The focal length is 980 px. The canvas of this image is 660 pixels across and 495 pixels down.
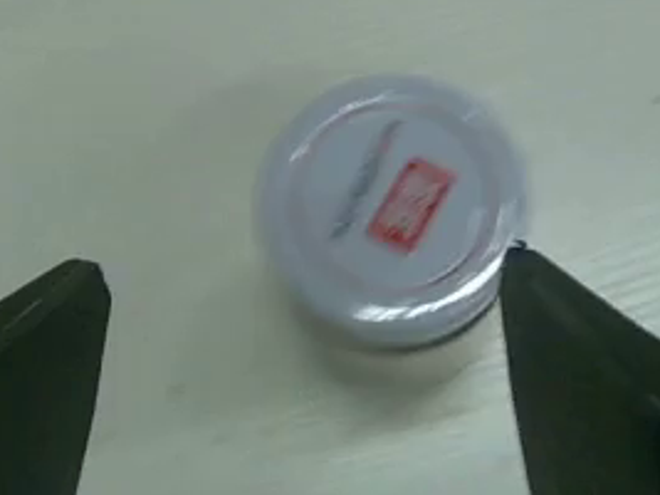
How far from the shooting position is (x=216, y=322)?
30.9 cm

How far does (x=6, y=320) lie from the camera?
11.7 centimetres

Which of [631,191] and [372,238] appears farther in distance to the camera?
[631,191]

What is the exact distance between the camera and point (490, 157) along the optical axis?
8.49 inches

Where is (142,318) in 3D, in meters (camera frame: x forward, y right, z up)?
(0.312, -0.060, -0.022)

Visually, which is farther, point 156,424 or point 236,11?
point 236,11

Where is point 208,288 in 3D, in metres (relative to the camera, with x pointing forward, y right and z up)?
(0.312, -0.039, -0.012)

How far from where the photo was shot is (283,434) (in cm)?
29.9

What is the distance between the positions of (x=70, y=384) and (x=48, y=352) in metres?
0.01

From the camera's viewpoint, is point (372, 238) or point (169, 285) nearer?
point (372, 238)

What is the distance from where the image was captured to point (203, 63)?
33.4 centimetres

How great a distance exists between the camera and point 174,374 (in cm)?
30.6

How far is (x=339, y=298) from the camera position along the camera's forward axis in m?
0.21

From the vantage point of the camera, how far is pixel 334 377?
0.990 feet

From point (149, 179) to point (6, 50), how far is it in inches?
2.96

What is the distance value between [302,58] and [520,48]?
0.243ft

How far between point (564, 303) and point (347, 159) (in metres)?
0.11

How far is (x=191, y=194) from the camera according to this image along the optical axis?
321 mm

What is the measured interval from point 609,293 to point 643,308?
0.44 inches

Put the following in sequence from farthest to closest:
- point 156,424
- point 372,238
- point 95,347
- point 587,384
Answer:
point 156,424, point 372,238, point 95,347, point 587,384

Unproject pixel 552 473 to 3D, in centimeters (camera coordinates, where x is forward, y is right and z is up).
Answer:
(12.0, 2.7, -2.7)

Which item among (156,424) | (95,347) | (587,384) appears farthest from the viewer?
(156,424)

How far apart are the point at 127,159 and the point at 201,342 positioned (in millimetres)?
68
